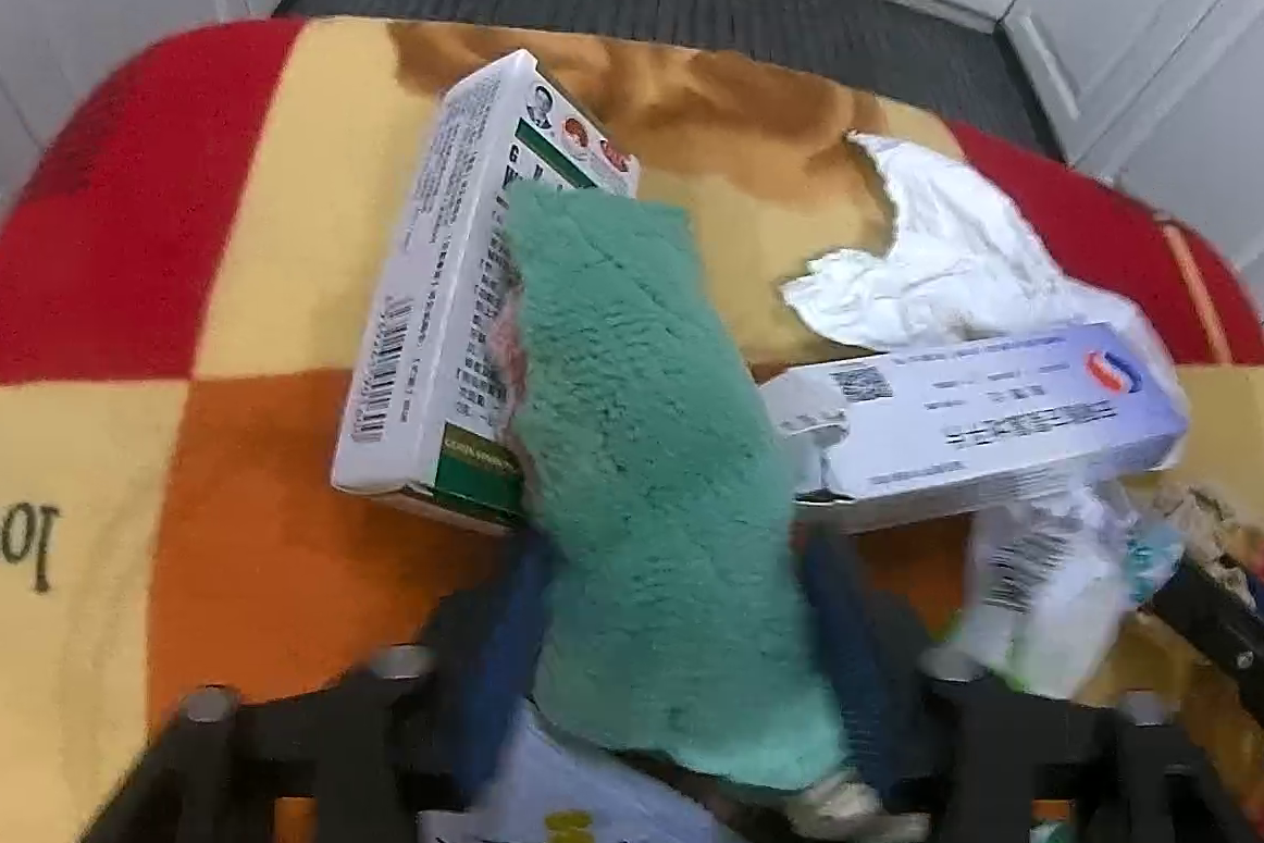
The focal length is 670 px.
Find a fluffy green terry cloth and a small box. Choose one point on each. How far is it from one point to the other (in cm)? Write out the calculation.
Fluffy green terry cloth: at (661, 490), depth ≈ 10.2 cm
Small box: at (420, 430), depth ≈ 10.8 cm
Gap in the image plane ≈ 4.2 cm
Depth gap = 10.8 - 10.2 = 0.6 cm
Straight-line distance = sqrt(gap in the image plane^2 + depth gap^2) = sqrt(4.2^2 + 0.6^2) = 4.2 cm
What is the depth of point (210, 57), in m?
0.194
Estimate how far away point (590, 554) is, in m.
0.102
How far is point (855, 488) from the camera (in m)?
0.135
